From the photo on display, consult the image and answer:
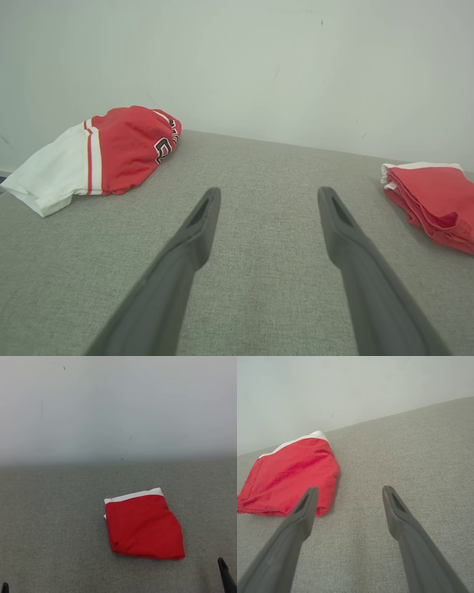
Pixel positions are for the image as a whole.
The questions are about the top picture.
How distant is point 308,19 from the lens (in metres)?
0.530

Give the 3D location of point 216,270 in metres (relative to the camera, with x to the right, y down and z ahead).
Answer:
(-0.019, 0.087, 0.225)

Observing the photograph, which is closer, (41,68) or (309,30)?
(309,30)

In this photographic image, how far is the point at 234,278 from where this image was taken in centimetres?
21.9

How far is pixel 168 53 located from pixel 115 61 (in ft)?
0.442

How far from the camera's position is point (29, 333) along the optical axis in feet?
0.603

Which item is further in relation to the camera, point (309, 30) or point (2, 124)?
point (2, 124)

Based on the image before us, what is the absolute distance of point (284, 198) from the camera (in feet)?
1.024

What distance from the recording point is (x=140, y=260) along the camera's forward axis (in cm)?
23.3

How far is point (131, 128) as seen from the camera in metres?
0.332

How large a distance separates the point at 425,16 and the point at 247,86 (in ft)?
1.436

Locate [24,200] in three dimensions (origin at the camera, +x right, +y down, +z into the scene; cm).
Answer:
(-24.6, 2.7, 29.7)

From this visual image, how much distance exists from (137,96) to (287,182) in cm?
51.0

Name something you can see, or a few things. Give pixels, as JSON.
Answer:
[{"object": "folded garment", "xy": [458, 213]}]

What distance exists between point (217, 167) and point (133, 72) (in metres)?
0.425

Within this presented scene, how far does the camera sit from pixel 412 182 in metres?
0.300

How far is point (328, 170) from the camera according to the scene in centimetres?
38.9

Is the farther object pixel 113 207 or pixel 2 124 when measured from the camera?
pixel 2 124
